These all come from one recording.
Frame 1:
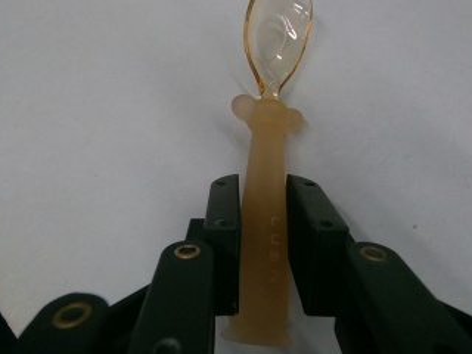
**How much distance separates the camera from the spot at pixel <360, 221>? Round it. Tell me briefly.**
Roughly 0.11 m from the viewpoint.

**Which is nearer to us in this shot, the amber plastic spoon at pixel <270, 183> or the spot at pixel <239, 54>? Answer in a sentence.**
The amber plastic spoon at pixel <270, 183> is nearer.

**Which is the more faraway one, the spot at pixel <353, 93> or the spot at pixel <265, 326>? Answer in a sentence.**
The spot at pixel <353, 93> is the farther one.

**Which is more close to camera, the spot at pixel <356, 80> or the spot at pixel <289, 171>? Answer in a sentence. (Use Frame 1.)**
The spot at pixel <289, 171> sits closer.

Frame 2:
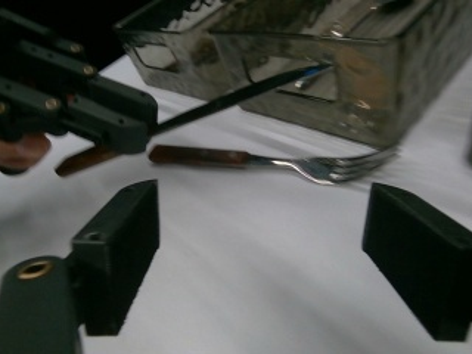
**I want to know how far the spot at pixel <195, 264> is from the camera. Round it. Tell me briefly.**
0.20 m or so.

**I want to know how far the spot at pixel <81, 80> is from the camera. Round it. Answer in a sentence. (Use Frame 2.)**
I'd say 0.18 m.

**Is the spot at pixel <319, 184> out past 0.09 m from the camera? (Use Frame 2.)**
Yes.

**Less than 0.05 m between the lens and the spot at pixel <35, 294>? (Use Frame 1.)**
No.

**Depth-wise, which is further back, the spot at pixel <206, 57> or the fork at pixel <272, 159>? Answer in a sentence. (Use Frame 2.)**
The spot at pixel <206, 57> is further away.

